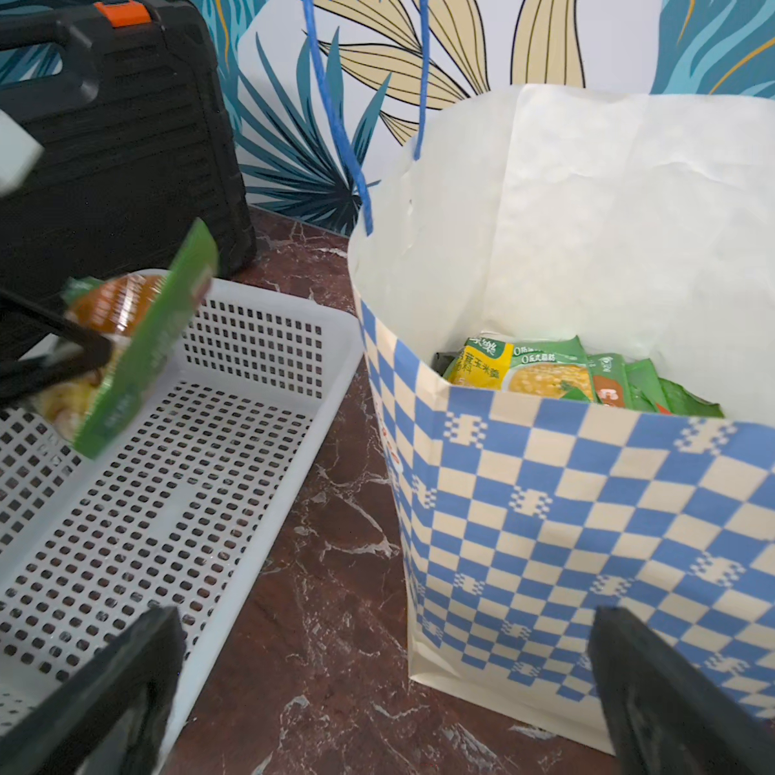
Seen from the wrist camera, is moving the green packet at (137, 361) toward the white basket at (4, 550) a move to the right or to the left? Answer in JSON.
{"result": "left"}

To reach the white basket at (4, 550), which vertical direction in the picture must the green packet at (137, 361) travel? Answer in JSON.
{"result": "down"}

Suppose the gripper extends 13 cm forward. Do the fingertips end up short of the point level with the green packet at (137, 361)? Answer in JSON.
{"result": true}

